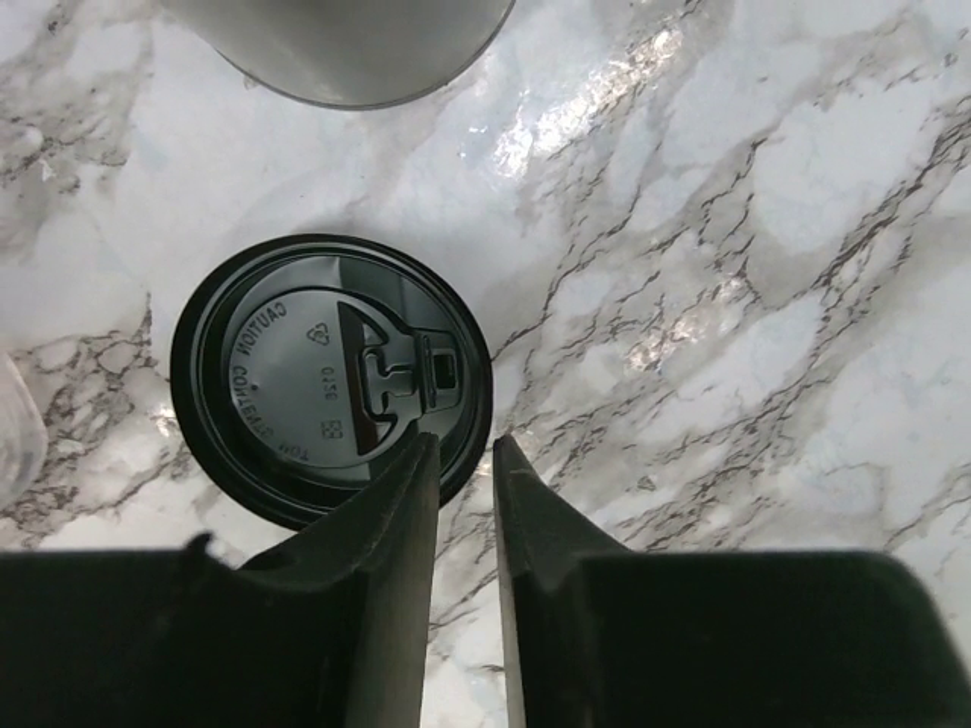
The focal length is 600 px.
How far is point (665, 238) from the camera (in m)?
0.191
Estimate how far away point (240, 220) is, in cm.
18.0
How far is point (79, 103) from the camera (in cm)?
17.0
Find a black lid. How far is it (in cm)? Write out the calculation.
Position in the image: (322, 348)
Endpoints: (173, 402), (486, 349)
Span in pixels = sqrt((486 - 173)^2 + (402 - 349)^2) = 317 px
True span: about 9.3 cm
Distance from the camera = focal length * true span / span in pixels = 600 * 9.3 / 317 = 17.6 cm
